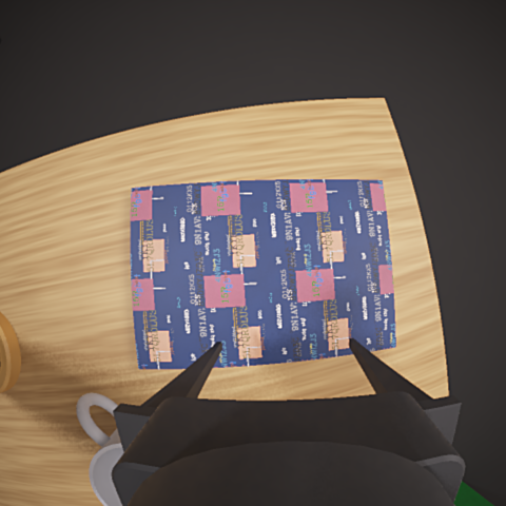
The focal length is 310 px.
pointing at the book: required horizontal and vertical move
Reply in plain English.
For a straight-on approach to the book, shift the end effector 2.0 cm to the left and 3.1 cm up.
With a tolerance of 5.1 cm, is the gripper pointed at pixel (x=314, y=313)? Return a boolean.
true
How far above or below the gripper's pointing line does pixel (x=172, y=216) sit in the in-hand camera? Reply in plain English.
Looking through the wrist camera, the vertical separation between the gripper's forward line and pixel (x=172, y=216) is 7.5 cm up.
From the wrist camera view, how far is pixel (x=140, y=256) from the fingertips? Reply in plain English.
From the fingertips, the distance to pixel (x=140, y=256) comes to 14.3 cm.
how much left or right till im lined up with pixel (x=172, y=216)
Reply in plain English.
With respect to the gripper tips, the lateral displacement of pixel (x=172, y=216) is 9.1 cm to the left.
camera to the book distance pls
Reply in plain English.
The book has a depth from the camera of 24.7 cm.
